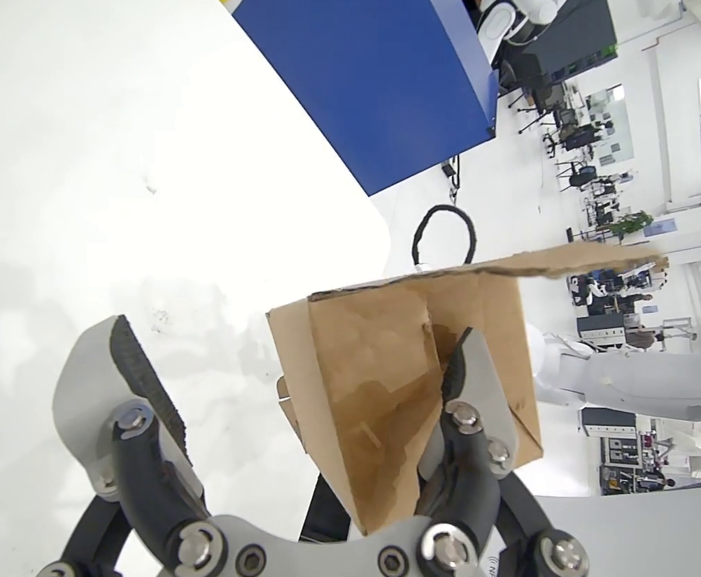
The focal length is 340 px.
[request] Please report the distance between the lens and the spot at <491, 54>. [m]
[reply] About 2.05 metres
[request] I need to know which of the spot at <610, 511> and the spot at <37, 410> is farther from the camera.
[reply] The spot at <610, 511>
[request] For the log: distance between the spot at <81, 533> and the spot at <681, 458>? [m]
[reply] About 8.40 metres
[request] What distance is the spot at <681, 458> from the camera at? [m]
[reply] About 5.46 metres
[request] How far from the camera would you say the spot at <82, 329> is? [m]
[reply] About 0.26 metres
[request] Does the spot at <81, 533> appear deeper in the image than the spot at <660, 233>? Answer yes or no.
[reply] No
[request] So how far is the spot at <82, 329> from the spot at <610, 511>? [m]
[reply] About 0.56 metres
